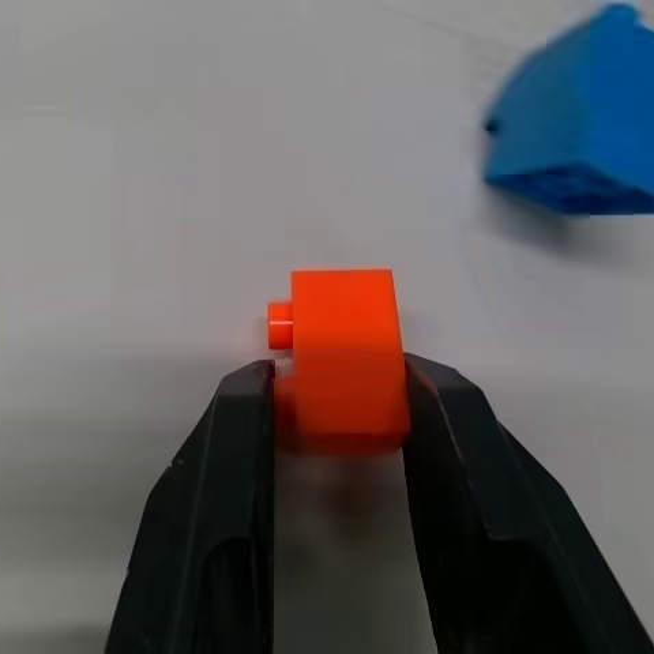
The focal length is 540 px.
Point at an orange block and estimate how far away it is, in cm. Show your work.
Pixel: (345, 348)
Opposite edges: (329, 270), (344, 456)
Apparent size = √((344 − 329)² + (456 − 270)²) = 187 px
Physical size ≈ 3.2 cm
Distance from the camera = focal length × physical size / apparent size = 540 × 3.2 / 187 = 9.2 cm
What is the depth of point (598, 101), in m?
0.100
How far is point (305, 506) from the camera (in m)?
0.095
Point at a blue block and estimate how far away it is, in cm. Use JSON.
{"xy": [597, 117], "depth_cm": 10.0}
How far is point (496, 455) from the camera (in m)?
0.067
